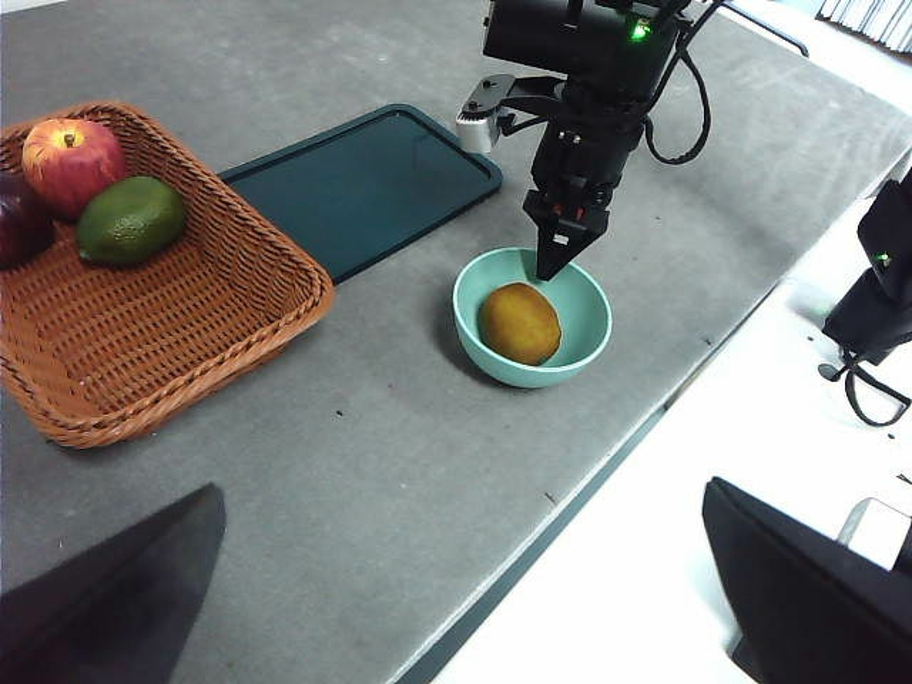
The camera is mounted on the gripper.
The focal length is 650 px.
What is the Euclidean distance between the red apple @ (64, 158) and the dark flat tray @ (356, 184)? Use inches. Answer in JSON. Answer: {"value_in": 9.4}
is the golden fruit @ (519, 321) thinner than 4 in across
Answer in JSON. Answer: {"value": true}
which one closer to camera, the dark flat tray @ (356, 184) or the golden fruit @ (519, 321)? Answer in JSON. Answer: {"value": "golden fruit"}
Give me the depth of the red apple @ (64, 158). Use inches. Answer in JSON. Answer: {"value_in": 18.3}
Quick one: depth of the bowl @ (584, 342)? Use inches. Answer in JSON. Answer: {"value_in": 19.4}
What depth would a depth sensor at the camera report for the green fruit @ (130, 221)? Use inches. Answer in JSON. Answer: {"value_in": 18.3}
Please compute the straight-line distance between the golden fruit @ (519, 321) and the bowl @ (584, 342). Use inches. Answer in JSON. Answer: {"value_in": 2.1}
